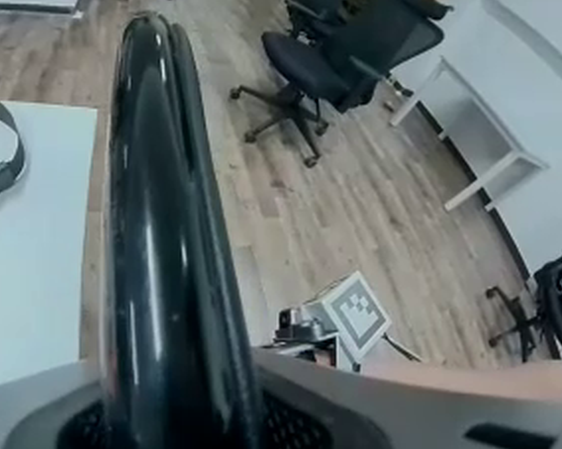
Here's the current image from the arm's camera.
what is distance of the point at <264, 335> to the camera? 1.1 m
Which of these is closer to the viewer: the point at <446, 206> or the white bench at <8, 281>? the white bench at <8, 281>
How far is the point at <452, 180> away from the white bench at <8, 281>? 3.2 m
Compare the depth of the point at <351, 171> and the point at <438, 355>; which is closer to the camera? the point at <438, 355>
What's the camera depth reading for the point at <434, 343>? 1.6 m
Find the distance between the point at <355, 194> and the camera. 1.9 m
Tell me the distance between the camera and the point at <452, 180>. 2.8 m
